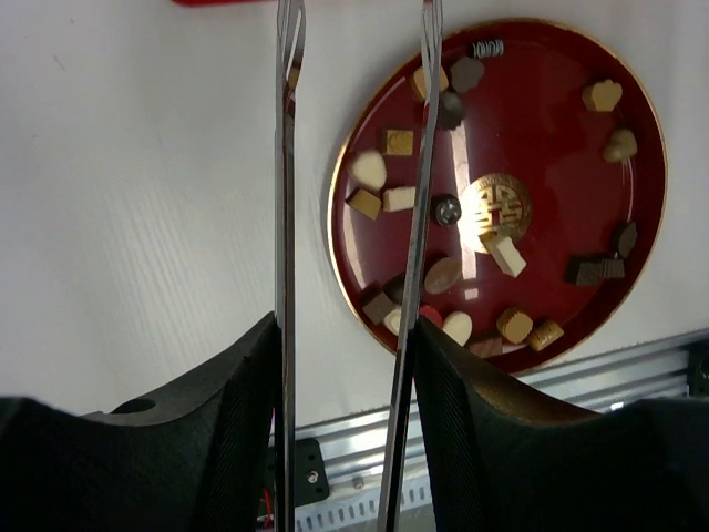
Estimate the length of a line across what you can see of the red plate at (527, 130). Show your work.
Real size ≈ 29.0 cm
Edge pixels: (533, 366), (561, 26)
Apparent size = √((561 - 533)² + (366 - 26)²) = 341 px
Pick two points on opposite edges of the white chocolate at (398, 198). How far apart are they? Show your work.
Real size ≈ 2.5 cm
Edge pixels: (383, 198), (414, 198)
Apparent size = 414 - 383 = 31 px
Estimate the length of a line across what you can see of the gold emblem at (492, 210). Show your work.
Real size ≈ 6.7 cm
Edge pixels: (459, 222), (528, 199)
Apparent size = √((528 - 459)² + (222 - 199)²) = 73 px
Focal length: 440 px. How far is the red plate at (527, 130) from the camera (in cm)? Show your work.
Depth = focal length · real size / apparent size = 440 · 29.0 / 341 = 37.4 cm
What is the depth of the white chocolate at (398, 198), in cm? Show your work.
Depth = focal length · real size / apparent size = 440 · 2.5 / 31 = 35.5 cm
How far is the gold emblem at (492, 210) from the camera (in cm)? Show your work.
Depth = focal length · real size / apparent size = 440 · 6.7 / 73 = 40.4 cm
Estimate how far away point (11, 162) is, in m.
0.312
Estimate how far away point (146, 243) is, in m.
0.344
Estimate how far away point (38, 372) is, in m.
0.359
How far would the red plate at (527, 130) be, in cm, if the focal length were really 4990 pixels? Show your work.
Depth = focal length · real size / apparent size = 4990 · 29.0 / 341 = 424.4 cm
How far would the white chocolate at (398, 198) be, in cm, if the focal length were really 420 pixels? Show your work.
Depth = focal length · real size / apparent size = 420 · 2.5 / 31 = 33.9 cm
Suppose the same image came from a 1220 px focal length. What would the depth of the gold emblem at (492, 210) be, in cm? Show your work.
Depth = focal length · real size / apparent size = 1220 · 6.7 / 73 = 112.0 cm
